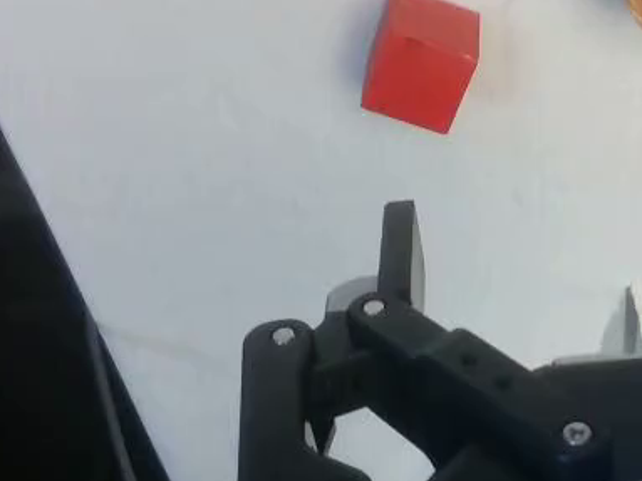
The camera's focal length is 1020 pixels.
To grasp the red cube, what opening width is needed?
52 mm
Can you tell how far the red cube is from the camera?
517 mm
